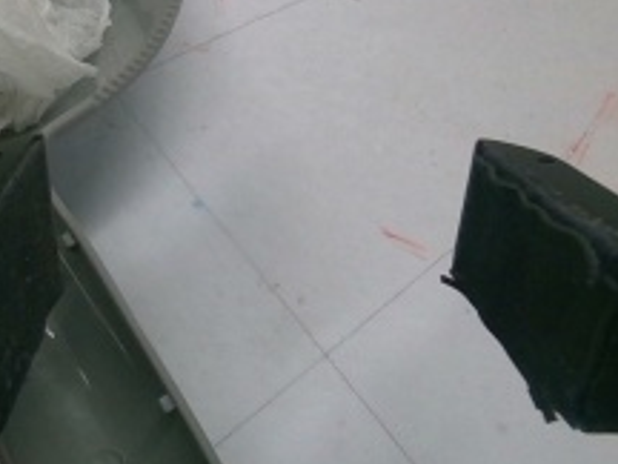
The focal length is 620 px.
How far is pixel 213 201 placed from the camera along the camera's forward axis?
0.507 feet

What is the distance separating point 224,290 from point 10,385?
71 mm

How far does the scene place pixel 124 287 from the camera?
0.137 meters

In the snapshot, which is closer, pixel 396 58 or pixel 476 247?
pixel 476 247

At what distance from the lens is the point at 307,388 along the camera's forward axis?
5.55 inches

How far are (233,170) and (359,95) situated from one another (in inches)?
1.97

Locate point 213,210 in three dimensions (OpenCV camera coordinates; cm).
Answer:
(-2.4, -0.5, 15.4)

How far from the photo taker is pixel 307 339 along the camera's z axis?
14.6cm

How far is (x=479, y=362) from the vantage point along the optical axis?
160mm

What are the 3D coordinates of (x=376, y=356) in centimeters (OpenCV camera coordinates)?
(1.5, 3.0, 15.1)

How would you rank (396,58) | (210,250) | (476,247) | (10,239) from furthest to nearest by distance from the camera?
(396,58)
(210,250)
(476,247)
(10,239)

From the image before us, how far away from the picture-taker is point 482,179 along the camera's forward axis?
0.103 metres

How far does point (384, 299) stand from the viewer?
159mm

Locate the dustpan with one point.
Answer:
(101, 439)

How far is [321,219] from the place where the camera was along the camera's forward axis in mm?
163

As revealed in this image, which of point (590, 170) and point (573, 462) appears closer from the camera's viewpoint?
point (573, 462)

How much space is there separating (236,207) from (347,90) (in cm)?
5.6

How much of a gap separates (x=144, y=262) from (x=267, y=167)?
1.70 inches
